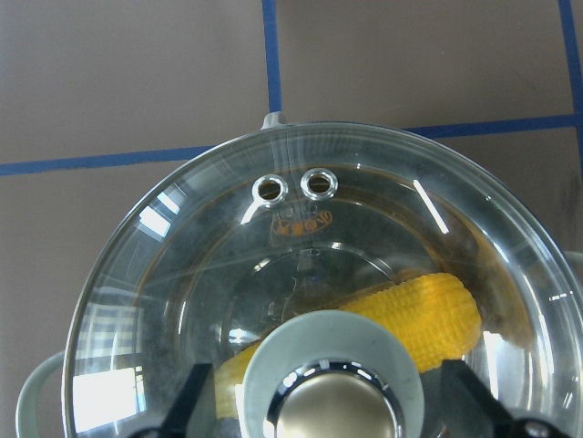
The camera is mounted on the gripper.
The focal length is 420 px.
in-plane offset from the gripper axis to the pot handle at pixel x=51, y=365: Left: 13.7 centimetres and down: 2.2 centimetres.
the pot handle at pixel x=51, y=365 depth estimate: 21.6 centimetres.
